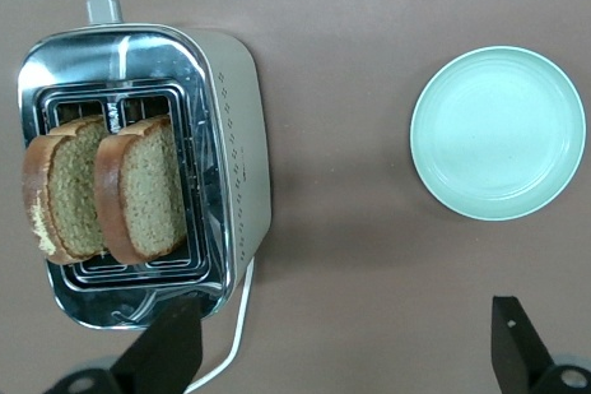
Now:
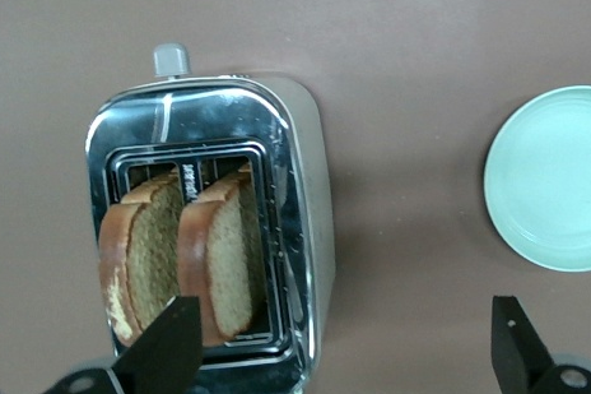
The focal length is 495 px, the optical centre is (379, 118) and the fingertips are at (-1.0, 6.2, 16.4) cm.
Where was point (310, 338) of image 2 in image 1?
[227, 264]
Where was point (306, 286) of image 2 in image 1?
[222, 216]
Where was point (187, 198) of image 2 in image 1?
[112, 133]
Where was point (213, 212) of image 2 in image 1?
[130, 143]
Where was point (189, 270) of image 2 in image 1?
[103, 194]
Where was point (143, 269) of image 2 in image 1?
[66, 194]
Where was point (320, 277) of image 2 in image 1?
[241, 211]
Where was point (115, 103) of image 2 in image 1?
[45, 44]
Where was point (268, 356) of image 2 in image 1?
[187, 279]
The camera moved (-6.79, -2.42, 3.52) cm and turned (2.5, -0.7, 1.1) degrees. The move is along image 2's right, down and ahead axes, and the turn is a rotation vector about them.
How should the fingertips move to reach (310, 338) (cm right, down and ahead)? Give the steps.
Same point in image 1: (227, 264)
Lens distortion: small
Without the rotation = (227, 264) rotated by (-2.5, 0.7, -1.1) degrees = (235, 290)
Disparity in x = 235 - 310 = -75 px
Pixels from centre = 235 - 379 = -144 px
Depth = (focal length * move right - pixels from centre * move ahead) / disparity = (495 * (-6.79) - (-144) * 3.52) / (-75) = (-3361.05 - (-506.88)) / (-75) = -2854.17 / (-75) = 38.1 cm
Right of the camera ≈ -5.4 cm
Down from the camera ≈ 17.0 cm
Offset = (right, down, depth) - fingertips = (-5.4, 17.0, 38.1) - (-1.0, 6.2, 16.4) = (-4.4, 10.8, 21.7) cm
Is that point where the fingertips would close? no
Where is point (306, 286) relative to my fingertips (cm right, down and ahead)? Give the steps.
Same point in image 1: (222, 216)
Lens distortion: small
Without the rotation = (222, 216) rotated by (-2.5, 0.7, -1.1) degrees = (229, 241)
Disparity in x = 229 - 306 = -77 px
Pixels from centre = 229 - 379 = -150 px
Depth = (focal length * move right - pixels from centre * move ahead) / disparity = (495 * (-6.79) - (-150) * 3.52) / (-77) = (-3361.05 - (-528)) / (-77) = -2833.05 / (-77) = 36.8 cm
Right of the camera = (x - centre x) * depth / focal length = (306 - 379) * 36.8 / 495 = -5.4 cm
Down from the camera = (y - centre y) * depth / focal length = (286 - 118) * 36.8 / 495 = 12.5 cm
Offset = (right, down, depth) - fingertips = (-5.4, 12.5, 36.8) - (-1.0, 6.2, 16.4) = (-4.4, 6.3, 20.4) cm
Is that point where the fingertips would close? no
